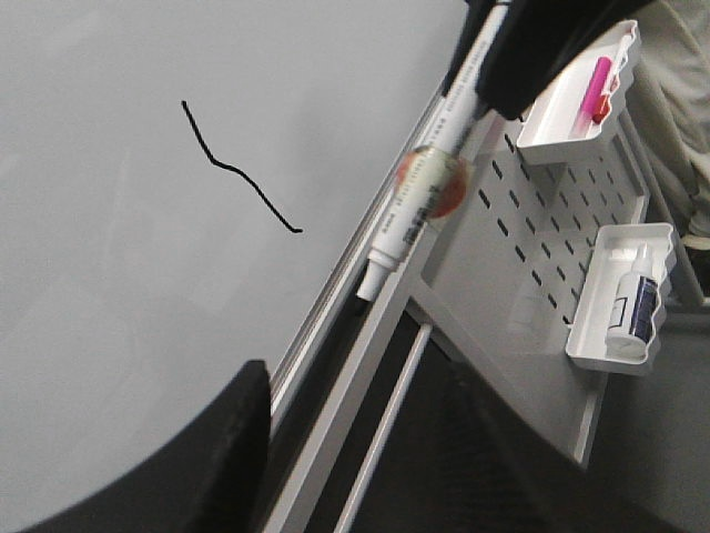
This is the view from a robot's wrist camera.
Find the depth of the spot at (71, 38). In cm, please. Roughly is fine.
26
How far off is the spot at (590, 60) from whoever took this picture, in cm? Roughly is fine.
63
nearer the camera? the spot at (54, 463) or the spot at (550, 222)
spot at (54, 463)
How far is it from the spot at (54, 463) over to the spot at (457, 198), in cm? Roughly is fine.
21
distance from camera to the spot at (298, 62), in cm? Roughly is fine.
36
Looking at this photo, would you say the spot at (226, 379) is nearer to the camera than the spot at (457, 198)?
No.
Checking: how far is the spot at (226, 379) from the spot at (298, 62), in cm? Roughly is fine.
20
